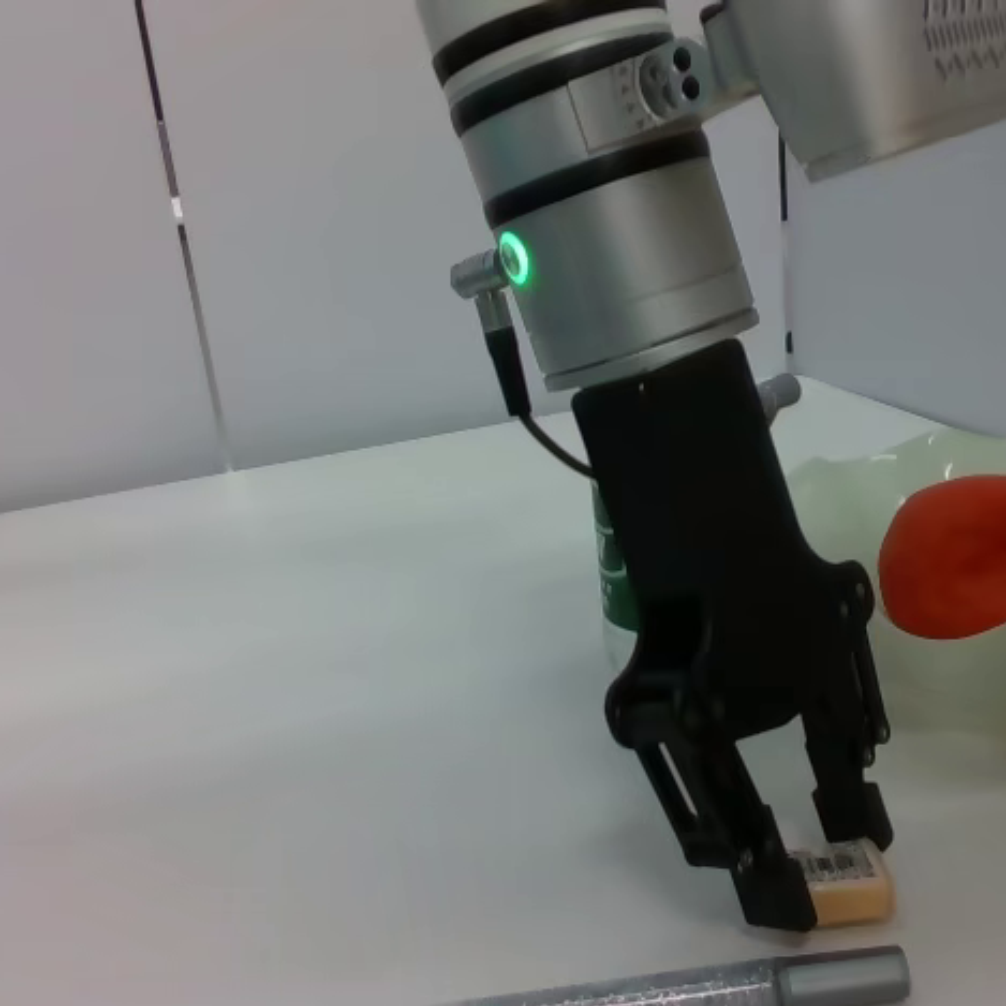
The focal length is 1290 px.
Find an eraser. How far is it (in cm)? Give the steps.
Location: (848, 880)
Endpoints: (838, 844), (857, 925)
Apparent span = sqrt((857 - 838)**2 + (925 - 844)**2) = 83 px
True span ~ 2.2 cm
Depth = focal length * true span / apparent span = 1290 * 2.2 / 83 = 34.2 cm
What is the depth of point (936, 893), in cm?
36.7
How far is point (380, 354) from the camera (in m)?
0.867
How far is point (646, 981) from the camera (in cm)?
32.7
